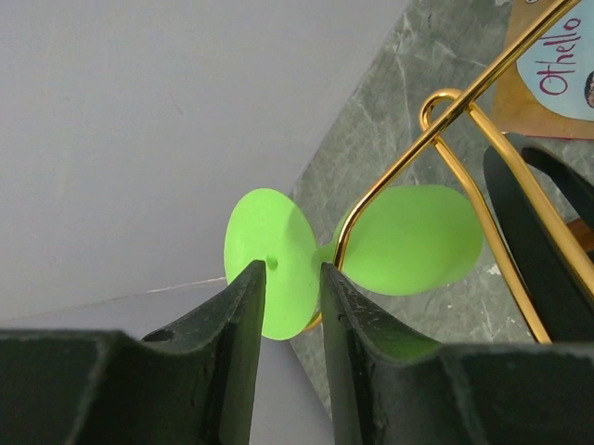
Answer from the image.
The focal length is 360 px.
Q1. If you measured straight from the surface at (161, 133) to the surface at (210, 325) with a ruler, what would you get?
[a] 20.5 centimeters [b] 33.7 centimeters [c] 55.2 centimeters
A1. [b]

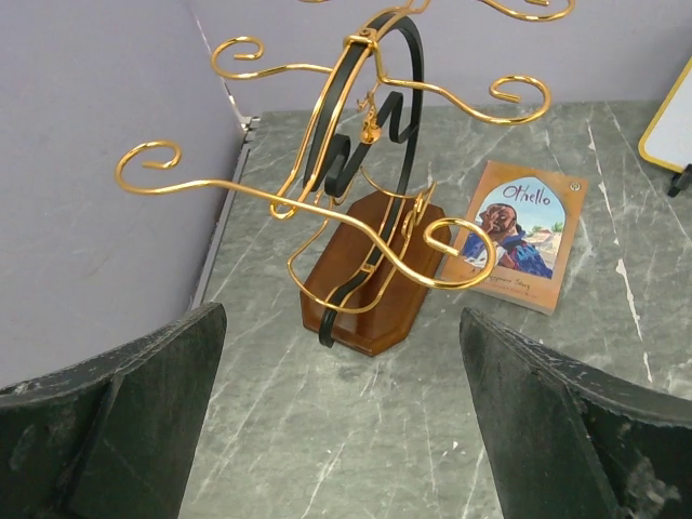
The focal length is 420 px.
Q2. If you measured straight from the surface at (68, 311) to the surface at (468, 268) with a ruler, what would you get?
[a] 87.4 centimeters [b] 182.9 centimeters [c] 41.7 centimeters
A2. [c]

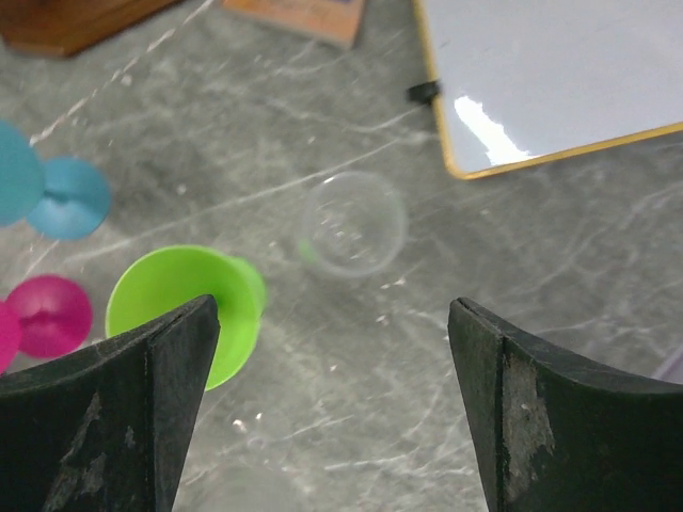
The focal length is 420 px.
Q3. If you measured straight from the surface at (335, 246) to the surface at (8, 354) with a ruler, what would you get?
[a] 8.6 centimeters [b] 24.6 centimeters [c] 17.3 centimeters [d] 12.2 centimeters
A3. [b]

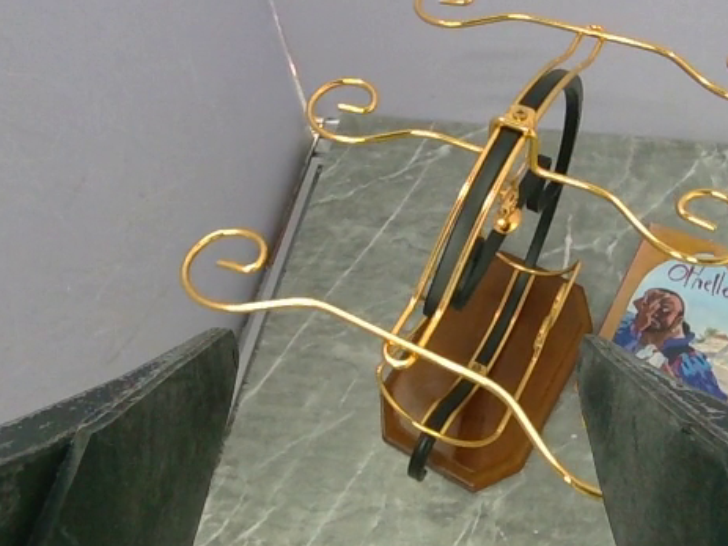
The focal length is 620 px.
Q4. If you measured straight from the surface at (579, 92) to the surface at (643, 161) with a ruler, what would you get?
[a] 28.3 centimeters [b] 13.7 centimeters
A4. [a]

